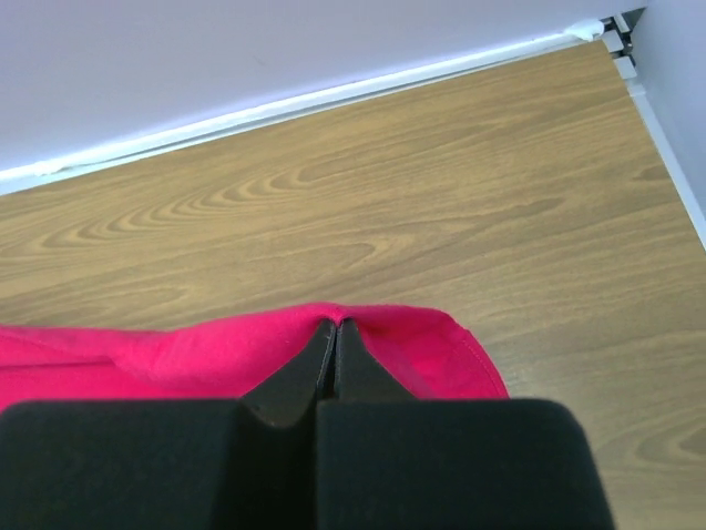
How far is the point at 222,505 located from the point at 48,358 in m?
0.38

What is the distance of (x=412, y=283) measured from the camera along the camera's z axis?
30.3 centimetres

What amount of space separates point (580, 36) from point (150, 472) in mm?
427

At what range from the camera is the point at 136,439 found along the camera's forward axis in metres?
0.03

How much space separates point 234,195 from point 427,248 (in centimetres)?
16.5

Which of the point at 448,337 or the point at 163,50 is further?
the point at 163,50

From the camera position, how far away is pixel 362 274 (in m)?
0.31

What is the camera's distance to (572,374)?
0.860 ft

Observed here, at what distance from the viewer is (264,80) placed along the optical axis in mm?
368

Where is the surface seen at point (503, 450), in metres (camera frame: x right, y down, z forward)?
(0.011, 0.013, 0.031)

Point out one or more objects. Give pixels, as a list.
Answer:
- magenta t-shirt (220,354)

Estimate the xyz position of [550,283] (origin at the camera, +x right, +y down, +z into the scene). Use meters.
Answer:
(0.130, 0.012, 0.284)

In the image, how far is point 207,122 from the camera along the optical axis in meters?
0.39

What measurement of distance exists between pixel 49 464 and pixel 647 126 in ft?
1.29

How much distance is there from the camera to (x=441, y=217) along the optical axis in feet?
1.04

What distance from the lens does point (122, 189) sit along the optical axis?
1.267ft

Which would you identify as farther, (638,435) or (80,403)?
(638,435)

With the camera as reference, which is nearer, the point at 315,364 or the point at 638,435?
the point at 315,364
